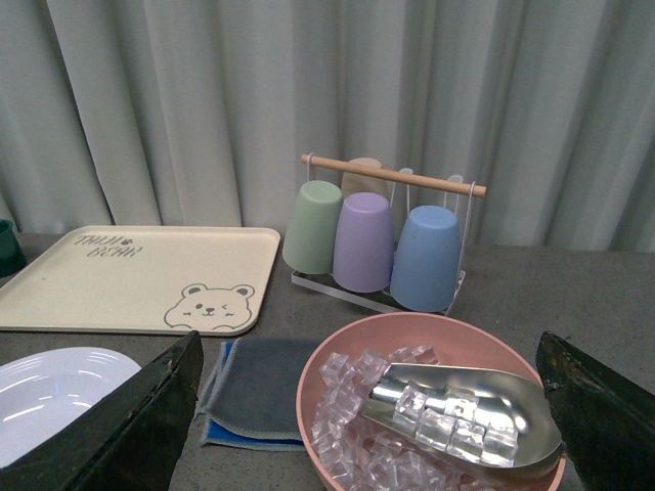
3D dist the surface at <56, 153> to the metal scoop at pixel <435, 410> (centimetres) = 69.0
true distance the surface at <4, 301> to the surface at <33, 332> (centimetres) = 10.1
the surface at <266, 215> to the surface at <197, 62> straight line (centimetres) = 26.4
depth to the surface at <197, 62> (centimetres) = 57.5
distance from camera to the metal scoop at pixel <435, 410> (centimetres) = 31.8
